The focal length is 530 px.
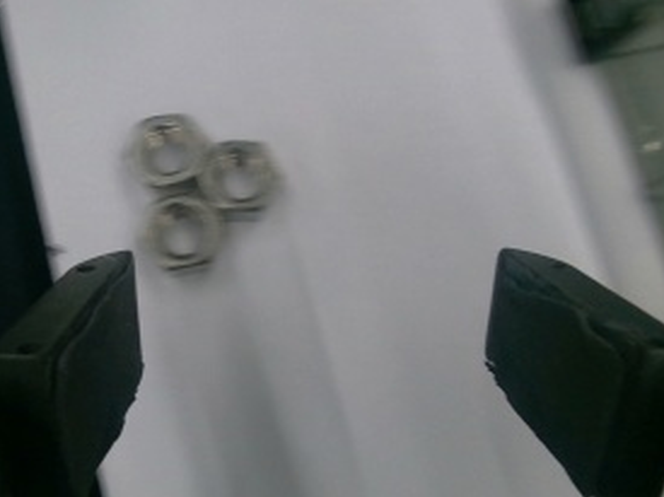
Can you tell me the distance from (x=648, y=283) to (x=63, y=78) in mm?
195

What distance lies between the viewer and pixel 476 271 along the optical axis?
0.169 meters

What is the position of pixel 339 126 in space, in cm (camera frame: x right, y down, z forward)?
(0.2, -3.9, 16.8)

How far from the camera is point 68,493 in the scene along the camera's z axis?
0.210 feet

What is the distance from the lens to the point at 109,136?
0.501 ft

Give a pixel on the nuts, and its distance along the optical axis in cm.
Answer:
(216, 184), 15.3 cm

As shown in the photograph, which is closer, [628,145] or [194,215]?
[194,215]

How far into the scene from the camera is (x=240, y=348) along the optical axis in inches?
5.89

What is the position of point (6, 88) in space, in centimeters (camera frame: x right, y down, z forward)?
(-11.8, -5.9, 17.7)

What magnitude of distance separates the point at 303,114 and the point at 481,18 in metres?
0.073

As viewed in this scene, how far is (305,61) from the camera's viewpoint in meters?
0.170

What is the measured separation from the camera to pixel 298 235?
15.9cm

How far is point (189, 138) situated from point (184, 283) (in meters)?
0.044

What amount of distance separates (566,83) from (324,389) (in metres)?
0.131

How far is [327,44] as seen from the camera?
0.566 ft

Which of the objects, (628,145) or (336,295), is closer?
(336,295)

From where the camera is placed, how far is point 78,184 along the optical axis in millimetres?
148

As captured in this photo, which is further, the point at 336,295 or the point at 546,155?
the point at 546,155
